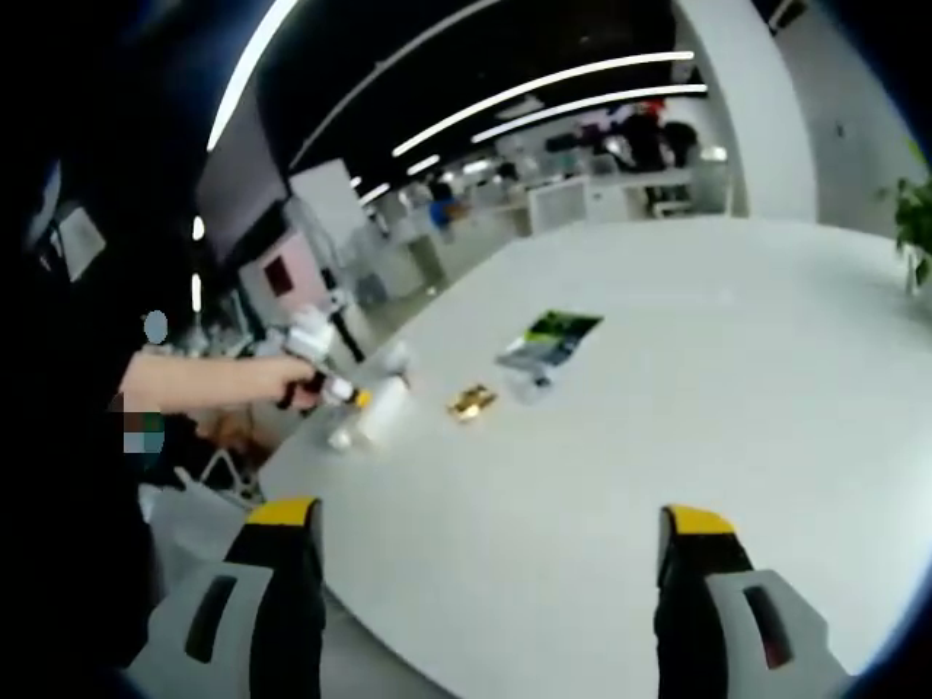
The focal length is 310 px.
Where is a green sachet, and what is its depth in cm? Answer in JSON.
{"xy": [551, 338], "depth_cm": 47.6}
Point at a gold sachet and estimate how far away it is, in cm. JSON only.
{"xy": [469, 402], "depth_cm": 42.3}
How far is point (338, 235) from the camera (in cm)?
380.8
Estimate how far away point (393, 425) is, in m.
0.446
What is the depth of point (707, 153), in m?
2.351
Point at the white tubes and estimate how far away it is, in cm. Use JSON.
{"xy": [382, 415], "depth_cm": 44.9}
